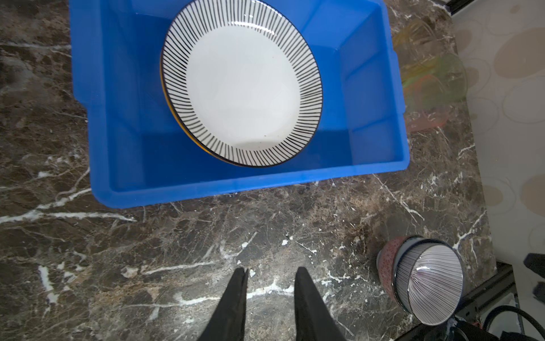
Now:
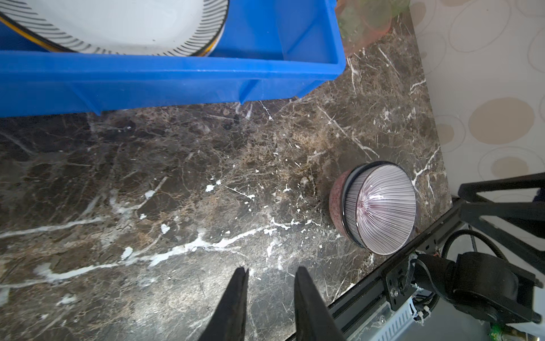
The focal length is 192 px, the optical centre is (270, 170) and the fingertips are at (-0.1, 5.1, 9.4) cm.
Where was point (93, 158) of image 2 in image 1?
[213, 216]
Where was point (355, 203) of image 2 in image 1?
[408, 276]
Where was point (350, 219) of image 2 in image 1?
[402, 288]
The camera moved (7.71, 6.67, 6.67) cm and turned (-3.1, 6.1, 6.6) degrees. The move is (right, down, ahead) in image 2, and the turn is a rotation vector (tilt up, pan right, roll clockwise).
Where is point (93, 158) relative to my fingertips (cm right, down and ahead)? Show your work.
Match in image 1: (213, 216)
Lens distortion: small
Without the rotation = (213, 216) rotated by (3.1, -6.1, -6.6) degrees = (196, 214)
Parallax in x = 196 − 93 = 103 px
Pixels from centre = 196 − 270 = -74 px
Depth = (focal length × move right − pixels from centre × move ahead) / parallax = (192 × 7.71 − (-74) × 6.67) / 103 = (1480.32 − (-493.58)) / 103 = 1973.9 / 103 = 19.2 cm
Right of the camera = (x − centre x) × depth / focal length = (93 − 270) × 19.2 / 192 = -17.7 cm
Down from the camera = (y − centre y) × depth / focal length = (158 − 170) × 19.2 / 192 = -1.2 cm
From the fingertips = (right, down, depth) − fingertips = (-17.7, -1.2, 19.2) − (-0.1, 5.1, 9.4) = (-17.6, -6.3, 9.8) cm
Between the fingers? no
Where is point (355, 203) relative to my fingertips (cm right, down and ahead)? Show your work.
Match in image 1: (408, 276)
Lens distortion: small, but non-square pixels can throw off triangulation
Estimated depth ≈ 23.4 cm
Right of the camera ≈ 10.5 cm
Down from the camera ≈ 3.8 cm
From the fingertips = (right, down, depth) − fingertips = (10.5, 3.8, 23.4) − (-0.1, 5.1, 9.4) = (10.6, -1.3, 14.0) cm
Between the fingers? no
